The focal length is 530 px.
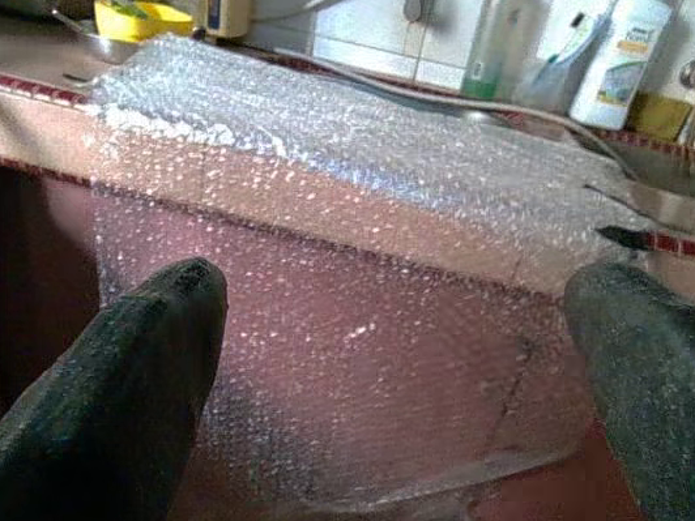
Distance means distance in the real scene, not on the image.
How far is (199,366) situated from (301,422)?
473 millimetres

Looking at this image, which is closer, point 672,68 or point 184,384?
point 184,384

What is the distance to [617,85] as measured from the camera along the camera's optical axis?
0.798 meters

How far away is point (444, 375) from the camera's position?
0.489 metres

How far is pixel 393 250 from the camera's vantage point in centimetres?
44.2

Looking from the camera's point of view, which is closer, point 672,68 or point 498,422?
point 498,422

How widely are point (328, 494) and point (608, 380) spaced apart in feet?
1.807

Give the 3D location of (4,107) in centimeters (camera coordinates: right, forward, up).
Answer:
(-30.6, 47.5, 13.6)

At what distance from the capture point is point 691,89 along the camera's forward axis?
0.837 metres

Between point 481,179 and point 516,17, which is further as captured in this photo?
point 516,17

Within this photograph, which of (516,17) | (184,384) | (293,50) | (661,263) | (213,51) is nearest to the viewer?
(184,384)

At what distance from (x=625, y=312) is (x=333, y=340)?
1.355ft

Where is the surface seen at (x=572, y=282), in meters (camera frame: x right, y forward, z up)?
(0.044, 0.101, -0.004)

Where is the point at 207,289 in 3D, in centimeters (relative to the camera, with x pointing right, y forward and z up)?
(-2.3, 8.9, -0.5)

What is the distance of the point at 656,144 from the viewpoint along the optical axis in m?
0.834

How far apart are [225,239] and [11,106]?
0.226m

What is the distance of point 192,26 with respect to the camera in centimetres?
63.6

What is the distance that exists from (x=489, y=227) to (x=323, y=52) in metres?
0.634

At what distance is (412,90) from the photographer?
2.771ft

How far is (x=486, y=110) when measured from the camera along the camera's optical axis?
32.43 inches

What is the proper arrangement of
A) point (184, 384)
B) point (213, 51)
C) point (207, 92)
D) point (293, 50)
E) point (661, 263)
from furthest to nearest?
point (293, 50) > point (213, 51) > point (207, 92) > point (661, 263) > point (184, 384)

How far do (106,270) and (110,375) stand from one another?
0.489 metres

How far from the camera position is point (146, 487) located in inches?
2.61
